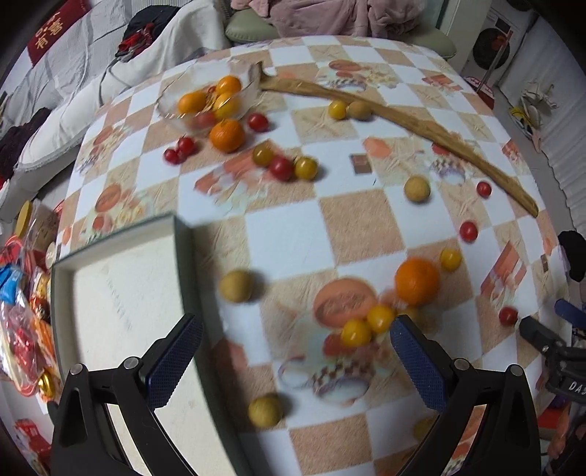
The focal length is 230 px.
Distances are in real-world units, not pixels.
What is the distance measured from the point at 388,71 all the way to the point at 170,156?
351mm

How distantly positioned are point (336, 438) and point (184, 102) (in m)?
0.384

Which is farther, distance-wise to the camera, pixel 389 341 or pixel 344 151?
pixel 344 151

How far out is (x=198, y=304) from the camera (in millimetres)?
173

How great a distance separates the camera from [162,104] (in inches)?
7.65

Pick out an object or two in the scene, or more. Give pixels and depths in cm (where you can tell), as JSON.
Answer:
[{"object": "glass bowl", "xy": [205, 102]}, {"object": "orange", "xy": [416, 281], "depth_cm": 14.5}, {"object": "sofa", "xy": [329, 26]}, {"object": "open tray", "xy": [109, 293], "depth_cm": 17.4}]

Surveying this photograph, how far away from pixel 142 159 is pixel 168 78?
198 mm

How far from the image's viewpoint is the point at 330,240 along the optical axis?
0.187 metres

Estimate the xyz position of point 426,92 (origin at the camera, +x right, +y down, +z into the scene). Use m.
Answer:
(0.209, -0.250, 0.248)

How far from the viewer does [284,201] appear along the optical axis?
0.198 metres

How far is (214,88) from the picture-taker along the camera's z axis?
0.723 ft

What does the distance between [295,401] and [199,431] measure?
9.5cm

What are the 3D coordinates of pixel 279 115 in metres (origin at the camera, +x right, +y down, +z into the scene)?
(-0.018, -0.156, 0.230)

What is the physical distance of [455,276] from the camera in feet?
0.570

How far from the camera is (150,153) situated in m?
0.225

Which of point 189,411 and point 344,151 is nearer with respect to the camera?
point 189,411

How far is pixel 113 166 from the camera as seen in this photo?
0.225 metres
